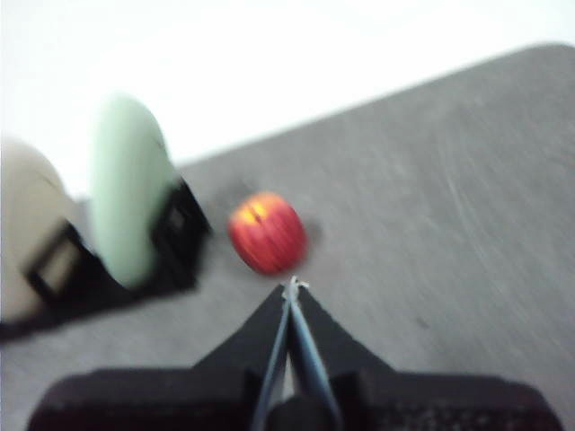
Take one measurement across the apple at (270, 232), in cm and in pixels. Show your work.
True span: about 6.8 cm
Opposite edges: (239, 254), (297, 215)
Span in the image = sqrt((297 - 239)^2 + (254 - 215)^2) = 70 px
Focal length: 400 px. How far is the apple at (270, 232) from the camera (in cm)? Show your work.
Depth = focal length * true span / span in the image = 400 * 6.8 / 70 = 38.9 cm
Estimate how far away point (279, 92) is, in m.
0.737
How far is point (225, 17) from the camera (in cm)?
66.8
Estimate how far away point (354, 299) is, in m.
0.348
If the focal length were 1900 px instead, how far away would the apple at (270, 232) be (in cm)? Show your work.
Depth = focal length * true span / span in the image = 1900 * 6.8 / 70 = 184.6 cm
